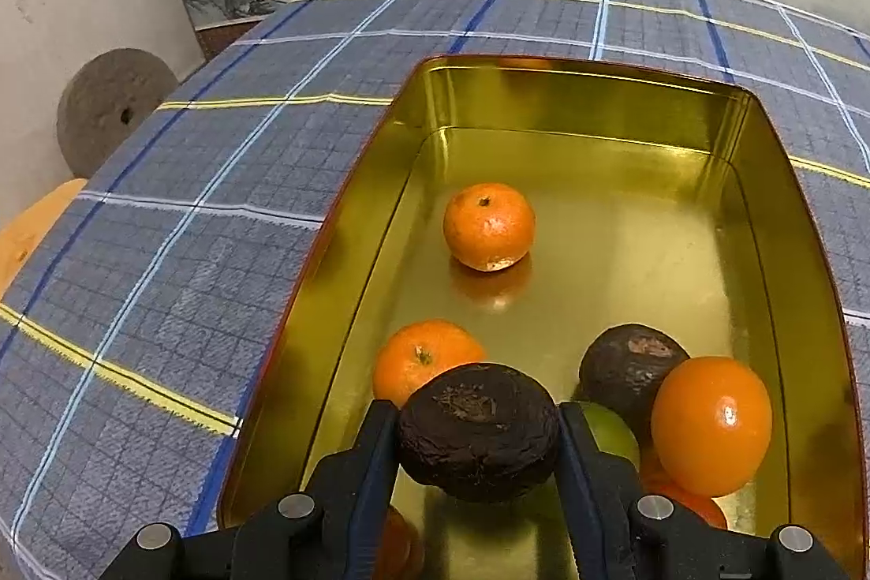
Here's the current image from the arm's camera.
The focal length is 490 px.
Is the mandarin small enough across to fit a 6 cm opening? Yes
Please give distance of the smooth round orange at x=712, y=414 from the dark wrinkled fruit at x=633, y=365. In centimeters, please. A rough figure will do. 4 cm
Estimate how far from the lens the mandarin is. In centimeters, please. A rough figure will do. 19 cm
Work out how far the toffee tin is from the camera's viewpoint. In centimeters, please. A rough figure will do. 15 cm
which one closer to camera, the shrivelled dark-brown fruit at x=479, y=440 or the dark wrinkled fruit at x=633, y=365? The shrivelled dark-brown fruit
